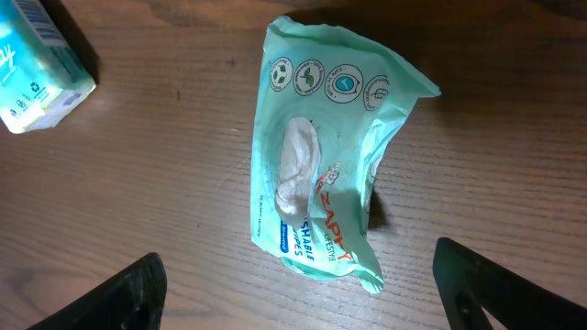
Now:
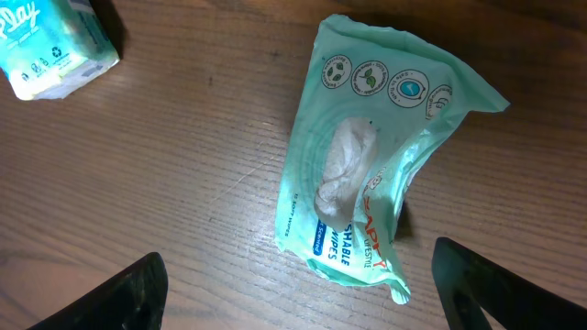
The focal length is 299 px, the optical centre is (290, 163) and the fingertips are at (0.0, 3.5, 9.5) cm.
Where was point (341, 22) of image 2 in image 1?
[284, 24]
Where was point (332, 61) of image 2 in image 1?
[276, 64]
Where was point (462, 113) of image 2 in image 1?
[409, 99]
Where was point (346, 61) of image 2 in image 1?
[287, 63]
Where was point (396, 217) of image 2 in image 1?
[365, 208]
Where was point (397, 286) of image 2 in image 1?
[367, 276]
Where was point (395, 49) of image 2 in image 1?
[333, 45]
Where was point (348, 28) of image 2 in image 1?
[290, 29]
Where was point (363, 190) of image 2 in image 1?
[315, 187]
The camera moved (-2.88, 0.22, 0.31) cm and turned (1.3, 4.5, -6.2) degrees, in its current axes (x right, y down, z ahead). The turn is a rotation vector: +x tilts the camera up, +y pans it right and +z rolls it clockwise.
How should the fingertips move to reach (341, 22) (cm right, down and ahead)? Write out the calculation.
Same point in image 1: (284, 24)
Lens distortion: small
Without the rotation = (284, 24) rotated by (-1.3, -4.5, 6.2) degrees = (275, 31)
Disparity in x = 275 - 341 = -66 px
Pixels from centre = 275 - 290 = -15 px
Depth = (focal length * move right - pixels from centre * move ahead) / disparity = (299 * (-2.88) - (-15) * 0.31) / (-66) = (-861.12 - (-4.65)) / (-66) = -856.47 / (-66) = 13.0 cm
Right of the camera = (x - centre x) * depth / focal length = (341 - 290) * 13.0 / 299 = 2.2 cm
Down from the camera = (y - centre y) * depth / focal length = (22 - 163) * 13.0 / 299 = -6.1 cm
From the fingertips = (right, down, depth) - fingertips = (2.2, -6.1, 13.0) - (0.0, 3.5, 9.5) = (2.2, -9.6, 3.5) cm
Would the fingertips close on that exact spot? no
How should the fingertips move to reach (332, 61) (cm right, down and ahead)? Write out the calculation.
Same point in image 1: (276, 64)
Lens distortion: small
Without the rotation = (276, 64) rotated by (-1.3, -4.5, 6.2) degrees = (263, 69)
Disparity in x = 263 - 332 = -69 px
Pixels from centre = 263 - 290 = -27 px
Depth = (focal length * move right - pixels from centre * move ahead) / disparity = (299 * (-2.88) - (-27) * 0.31) / (-69) = (-861.12 - (-8.37)) / (-69) = -852.75 / (-69) = 12.4 cm
Right of the camera = (x - centre x) * depth / focal length = (332 - 290) * 12.4 / 299 = 1.7 cm
Down from the camera = (y - centre y) * depth / focal length = (61 - 163) * 12.4 / 299 = -4.2 cm
From the fingertips = (right, down, depth) - fingertips = (1.7, -4.2, 12.4) - (0.0, 3.5, 9.5) = (1.7, -7.7, 2.9) cm
Would the fingertips close on that exact spot? no
